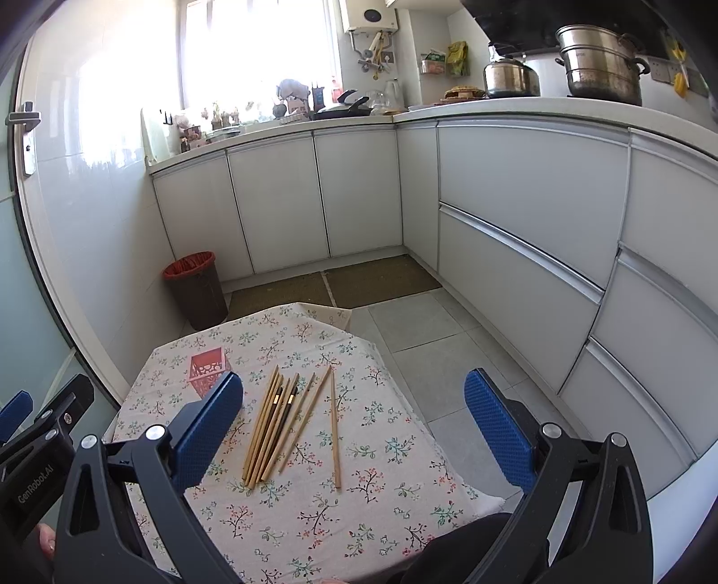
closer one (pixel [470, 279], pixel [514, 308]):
Pixel [514, 308].
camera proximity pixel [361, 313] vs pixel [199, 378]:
Pixel [199, 378].
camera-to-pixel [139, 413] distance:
434 mm.
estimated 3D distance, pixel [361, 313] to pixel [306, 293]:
323 mm.
